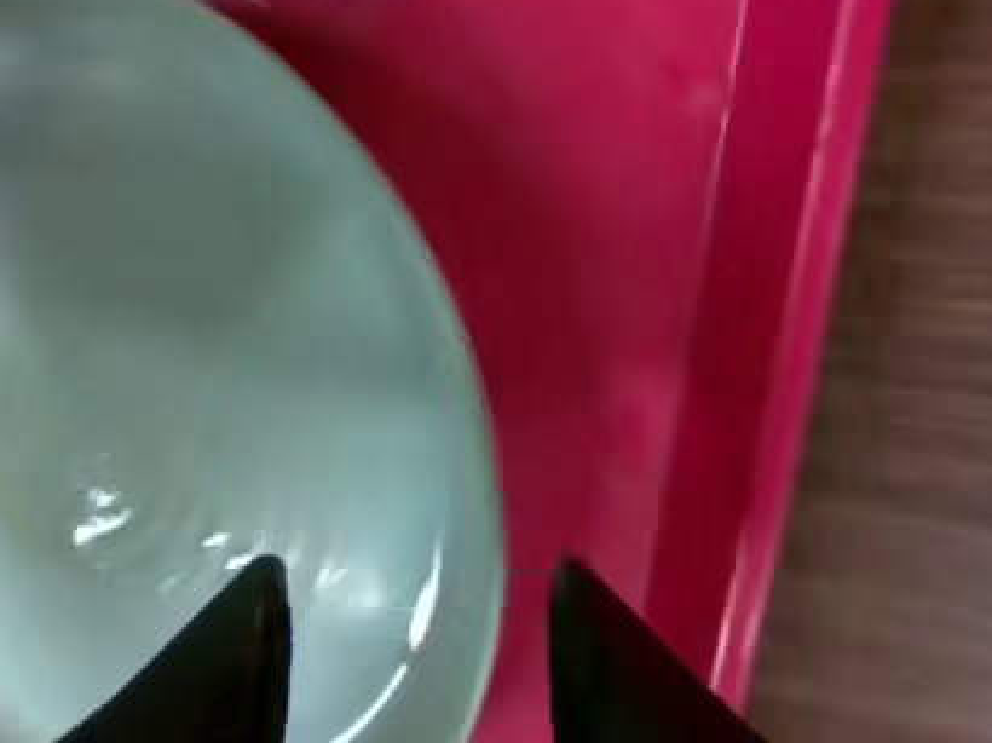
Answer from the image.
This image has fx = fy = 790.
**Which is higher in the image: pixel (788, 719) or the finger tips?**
The finger tips

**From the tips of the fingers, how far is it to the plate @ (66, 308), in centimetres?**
8.4 centimetres

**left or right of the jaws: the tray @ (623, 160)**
Right

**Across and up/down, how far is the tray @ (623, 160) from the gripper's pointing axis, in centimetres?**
3.0 centimetres right / 4.2 centimetres up

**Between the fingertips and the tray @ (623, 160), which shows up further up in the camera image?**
The tray @ (623, 160)

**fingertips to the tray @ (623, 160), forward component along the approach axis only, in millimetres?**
44 millimetres

